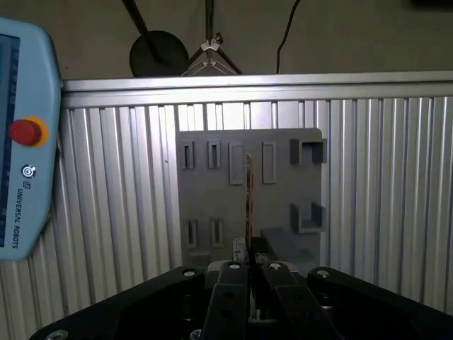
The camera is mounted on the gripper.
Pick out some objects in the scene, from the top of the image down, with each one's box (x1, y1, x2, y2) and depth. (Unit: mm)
metal tripod stand: [183, 0, 242, 76], 818 mm
gray plastic block: [176, 129, 325, 265], 389 mm
gray plastic block: [290, 139, 327, 165], 360 mm
gray plastic block: [289, 202, 326, 234], 405 mm
gray plastic block: [185, 220, 197, 249], 382 mm
gray plastic block: [261, 227, 317, 276], 330 mm
gray plastic block: [186, 251, 212, 267], 394 mm

